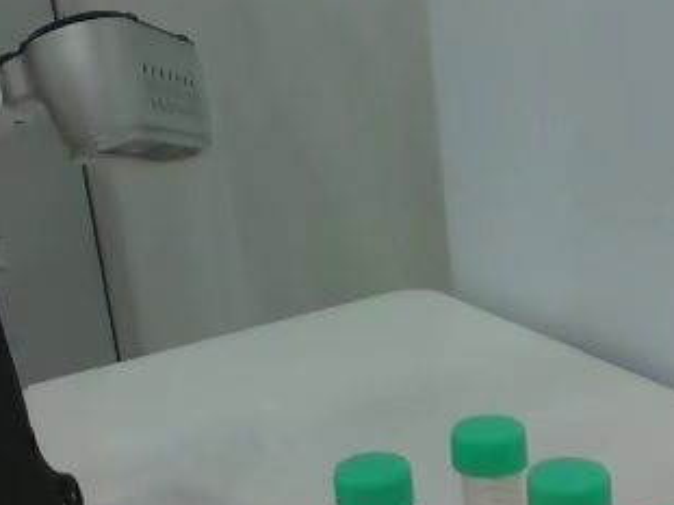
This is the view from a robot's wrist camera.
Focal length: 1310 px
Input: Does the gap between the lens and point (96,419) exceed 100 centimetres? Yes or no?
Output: no
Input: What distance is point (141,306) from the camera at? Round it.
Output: approx. 169 centimetres
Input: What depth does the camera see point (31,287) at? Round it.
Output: approx. 173 centimetres
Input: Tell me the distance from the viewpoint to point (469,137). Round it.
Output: approx. 85 centimetres
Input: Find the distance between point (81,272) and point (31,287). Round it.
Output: approx. 7 centimetres
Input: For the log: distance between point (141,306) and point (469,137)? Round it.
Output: approx. 92 centimetres
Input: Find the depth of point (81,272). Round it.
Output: approx. 176 centimetres
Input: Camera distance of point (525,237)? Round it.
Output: approx. 81 centimetres
